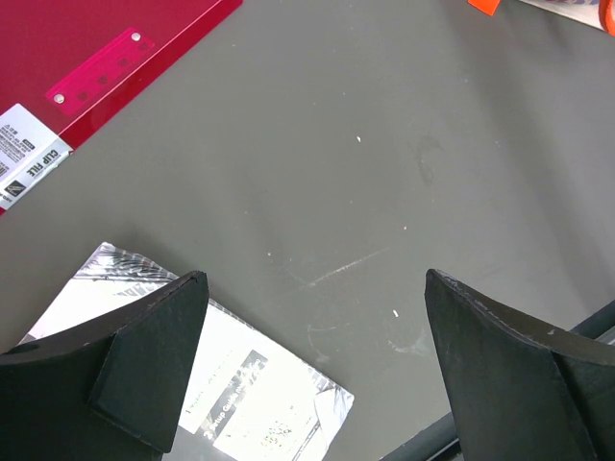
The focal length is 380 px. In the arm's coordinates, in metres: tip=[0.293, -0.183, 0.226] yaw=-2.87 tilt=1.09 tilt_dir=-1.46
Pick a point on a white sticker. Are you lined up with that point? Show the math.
White sticker: at (33, 149)
Where the gripper would land if lowered vertically: (253, 294)
Offset right in the image ≈ -0.183 m
Offset up in the image ≈ 0.113 m
Image right, in the arm's axes = (cos(yaw), sin(yaw)) = (cos(-2.87), sin(-2.87)) = (-0.963, -0.268)
Image up, in the arm's axes = (-sin(yaw), cos(yaw)) = (0.268, -0.963)
Move = offset right · image right + offset up · image up = -0.183 · (-0.963, -0.268) + 0.113 · (0.268, -0.963) = (0.207, -0.060) m
Goal = tip + move = (0.293, -0.183) + (0.207, -0.060) = (0.500, -0.243) m
Length of the move = √(0.207² + (-0.060)²) = 0.216 m
Lined up (within 0.02 m)? 0.216 ≥ 0.02, so no
